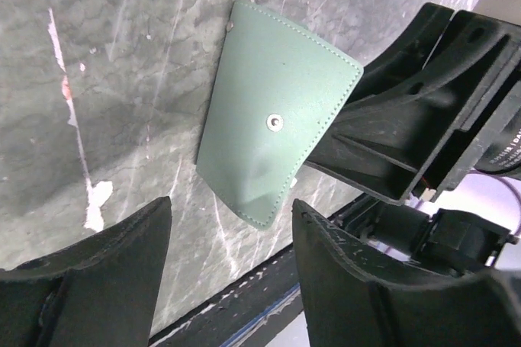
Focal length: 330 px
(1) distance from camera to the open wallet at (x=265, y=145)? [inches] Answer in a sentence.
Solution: From the viewpoint of this photo, the open wallet at (x=265, y=145) is 6.9 inches away.
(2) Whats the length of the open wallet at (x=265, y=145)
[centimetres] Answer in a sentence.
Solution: The true length of the open wallet at (x=265, y=145), not its pixel size, is 10.3 centimetres.
